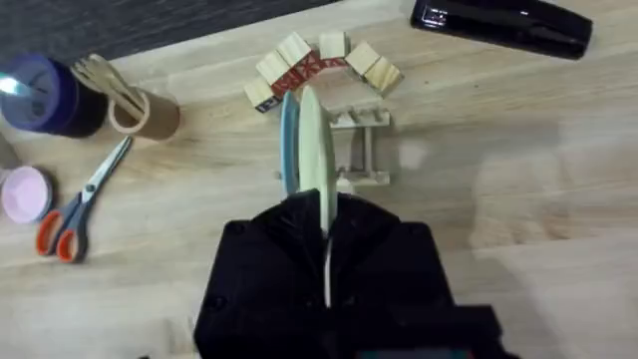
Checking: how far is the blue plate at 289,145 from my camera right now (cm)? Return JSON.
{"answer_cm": 32.6}

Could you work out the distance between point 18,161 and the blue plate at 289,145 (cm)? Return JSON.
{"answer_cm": 47.8}

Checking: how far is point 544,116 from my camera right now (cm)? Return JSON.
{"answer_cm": 39.0}

